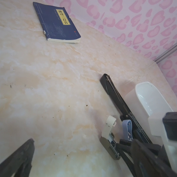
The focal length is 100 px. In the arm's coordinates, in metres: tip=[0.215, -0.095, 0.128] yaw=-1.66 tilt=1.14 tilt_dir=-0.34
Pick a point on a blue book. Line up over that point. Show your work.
Blue book: pixel (57, 23)
Where the gripper would land: (49, 154)
Error right in the picture ≈ -0.044 m (measured in the arm's xy plane; from this camera angle, the point appears right of the landing spot)
Error up in the picture ≈ 0.394 m
Picture right, in the arm's axes = (cos(yaw), sin(yaw)) = (cos(-1.66), sin(-1.66)) = (-0.089, -0.996)
Picture up, in the arm's axes = (-sin(yaw), cos(yaw)) = (0.996, -0.089)
Move = error right * picture right + error up * picture up = -0.044 * (-0.089, -0.996) + 0.394 * (0.996, -0.089) = (0.396, 0.009) m
Target = tip + move = (0.215, -0.095) + (0.396, 0.009) = (0.611, -0.086) m
Length of the move = sqrt(0.396^2 + 0.009^2) = 0.396 m
Lined up already (within 0.02 m)? 0.396 >= 0.02, so no
